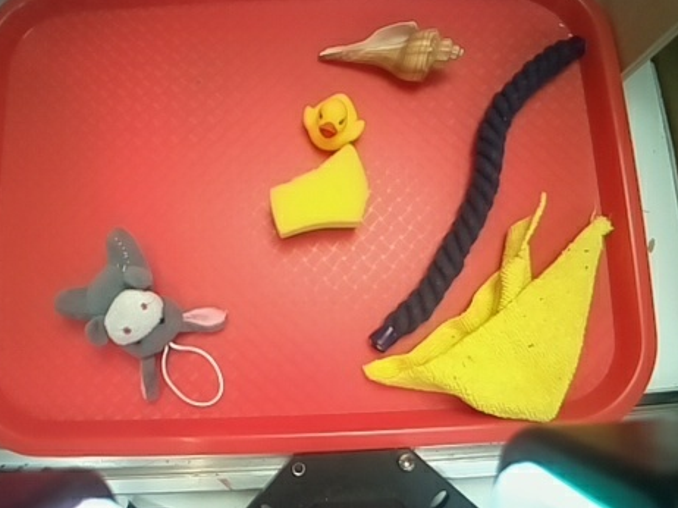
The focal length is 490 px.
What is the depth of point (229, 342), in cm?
28.5
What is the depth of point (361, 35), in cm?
30.5
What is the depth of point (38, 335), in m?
0.28
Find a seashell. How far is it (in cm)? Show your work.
Pixel: (408, 50)
Endpoints: (387, 69), (398, 24)
Span in pixels = √((398 - 387)² + (69 - 24)²) = 46 px
Actual span ≈ 2.7 cm
Distance from the camera = focal length · actual span / span in pixels = 490 · 2.7 / 46 = 28.8 cm
